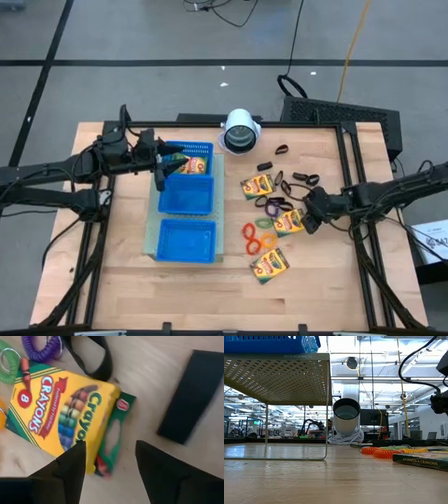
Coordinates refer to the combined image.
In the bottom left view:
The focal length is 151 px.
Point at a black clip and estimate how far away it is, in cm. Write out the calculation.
Location: (193, 396)
Edge pixels: (173, 441), (213, 351)
Apparent size = sqrt((213 - 173)^2 + (441 - 351)^2) = 98 px
True size ≈ 6.2 cm
Depth = focal length * true size / apparent size = 151 * 6.2 / 98 = 9.6 cm
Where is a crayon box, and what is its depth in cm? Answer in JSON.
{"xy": [67, 415], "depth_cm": 12.9}
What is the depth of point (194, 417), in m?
0.100
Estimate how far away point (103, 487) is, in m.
0.130
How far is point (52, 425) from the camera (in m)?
0.135
